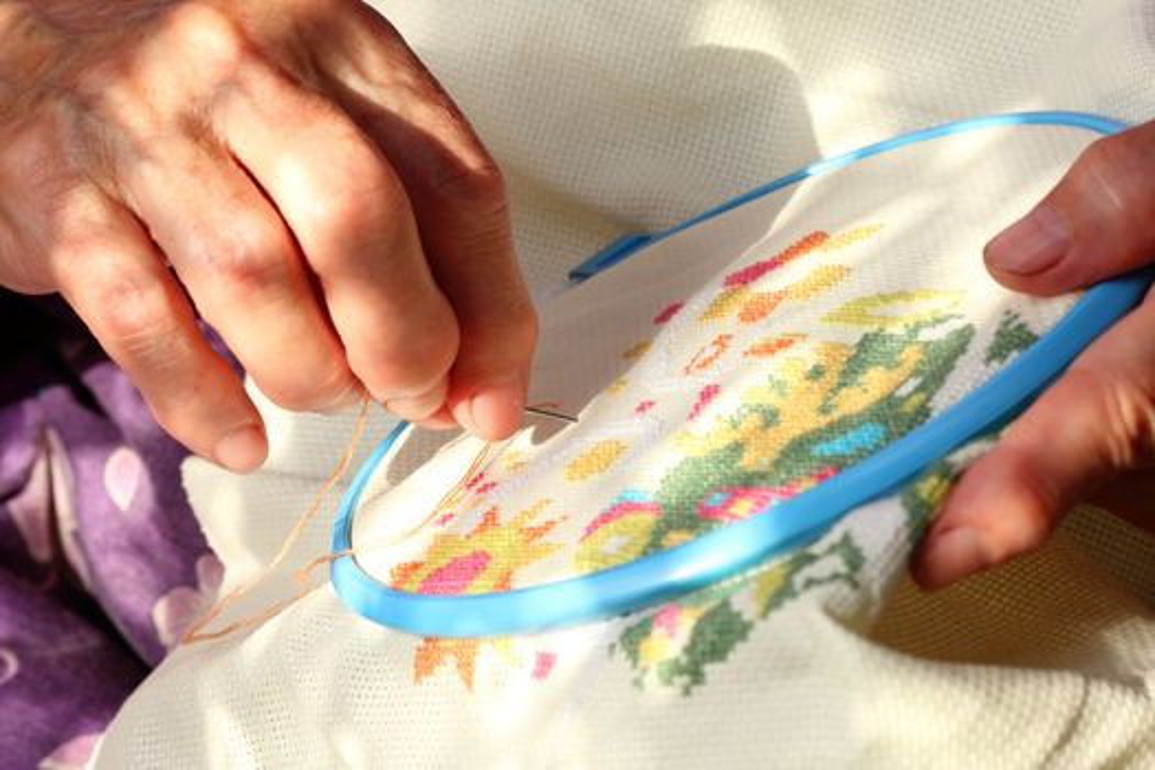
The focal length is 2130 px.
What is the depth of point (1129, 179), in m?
0.416
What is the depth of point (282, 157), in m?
0.443
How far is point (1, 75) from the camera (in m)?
0.509
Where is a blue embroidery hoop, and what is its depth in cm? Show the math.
Position in the image: (773, 522)
Edges: (397, 628), (1149, 278)
Apparent size = sqrt((1149 - 397)^2 + (628 - 278)^2) = 829 px
Physical size: about 15.5 cm
Distance = focal length * physical size / apparent size = 2130 * 15.5 / 829 = 39.8 cm
